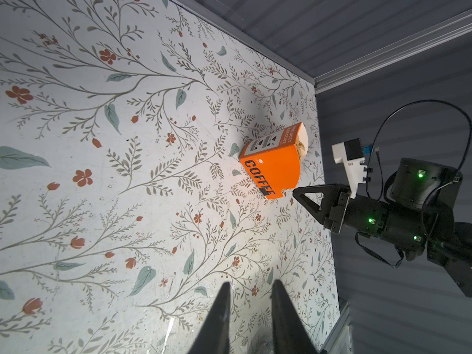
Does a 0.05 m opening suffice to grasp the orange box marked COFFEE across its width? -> no
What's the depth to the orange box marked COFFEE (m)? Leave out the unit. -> 0.342
